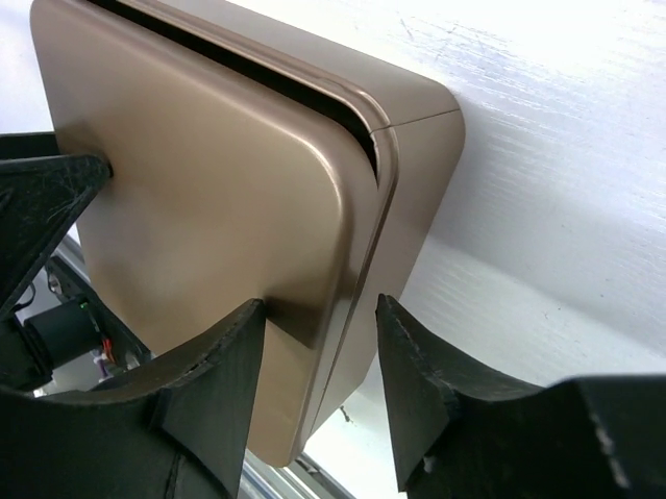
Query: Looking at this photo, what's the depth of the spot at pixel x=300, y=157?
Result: 10.9 cm.
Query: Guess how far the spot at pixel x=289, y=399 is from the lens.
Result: 16.0 cm.
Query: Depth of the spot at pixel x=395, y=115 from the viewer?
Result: 11.5 cm.
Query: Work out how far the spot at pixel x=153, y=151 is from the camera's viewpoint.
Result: 15.2 cm.
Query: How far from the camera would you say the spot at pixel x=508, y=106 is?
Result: 14.0 cm.
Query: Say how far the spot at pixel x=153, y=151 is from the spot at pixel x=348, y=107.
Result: 8.2 cm.
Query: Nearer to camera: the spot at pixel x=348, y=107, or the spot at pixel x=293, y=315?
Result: The spot at pixel x=348, y=107.
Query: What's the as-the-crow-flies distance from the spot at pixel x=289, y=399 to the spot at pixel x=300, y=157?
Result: 9.7 cm.
